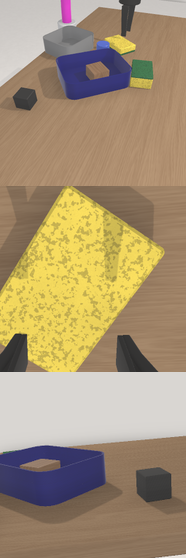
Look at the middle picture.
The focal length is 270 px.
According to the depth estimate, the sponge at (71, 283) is 16.6 cm from the camera.
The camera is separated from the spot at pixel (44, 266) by 16.2 cm.
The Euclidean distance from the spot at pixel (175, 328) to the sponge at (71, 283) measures 9.2 cm.
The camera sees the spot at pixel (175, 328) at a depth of 20.7 cm.
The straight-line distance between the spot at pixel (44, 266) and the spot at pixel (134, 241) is 5.6 cm.
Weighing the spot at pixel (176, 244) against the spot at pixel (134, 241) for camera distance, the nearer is the spot at pixel (134, 241).
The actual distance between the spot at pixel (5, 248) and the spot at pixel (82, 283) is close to 6.3 cm.
